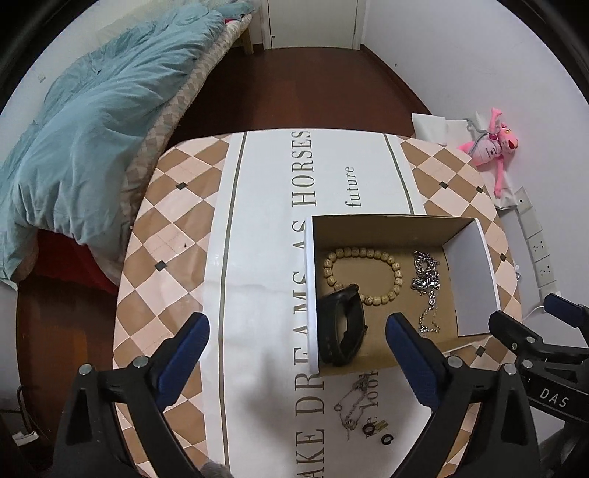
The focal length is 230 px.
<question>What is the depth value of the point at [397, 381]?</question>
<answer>Looking through the camera, the point at [397, 381] is about 18.7 cm away.</answer>
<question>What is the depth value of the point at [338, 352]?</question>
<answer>Looking through the camera, the point at [338, 352] is about 15.5 cm away.</answer>
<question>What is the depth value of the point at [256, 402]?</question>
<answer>Looking through the camera, the point at [256, 402] is about 18.3 cm away.</answer>
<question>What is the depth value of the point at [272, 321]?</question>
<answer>Looking through the camera, the point at [272, 321] is about 21.6 cm away.</answer>
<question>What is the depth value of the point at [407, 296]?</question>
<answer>Looking through the camera, the point at [407, 296] is about 21.9 cm away.</answer>
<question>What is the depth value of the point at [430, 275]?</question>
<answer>Looking through the camera, the point at [430, 275] is about 22.4 cm away.</answer>
